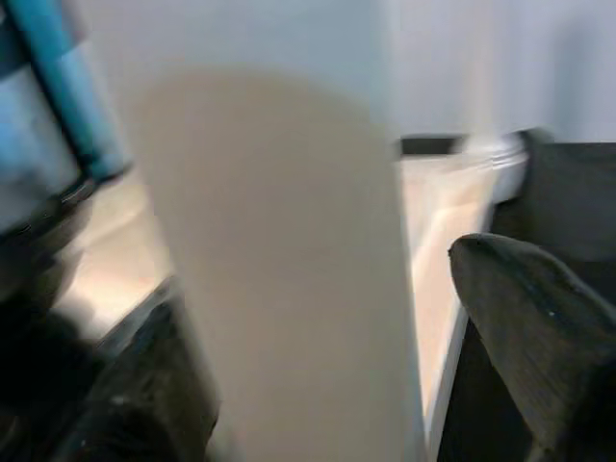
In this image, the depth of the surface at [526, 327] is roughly 2.7 inches.
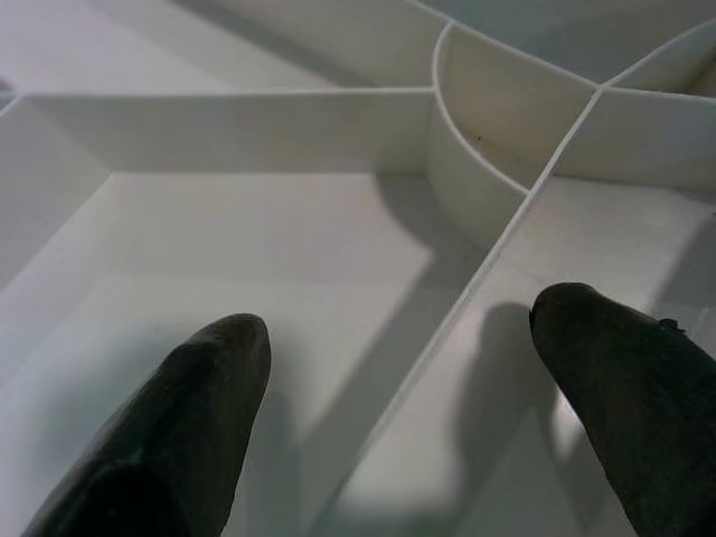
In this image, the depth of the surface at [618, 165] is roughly 4.8 inches.
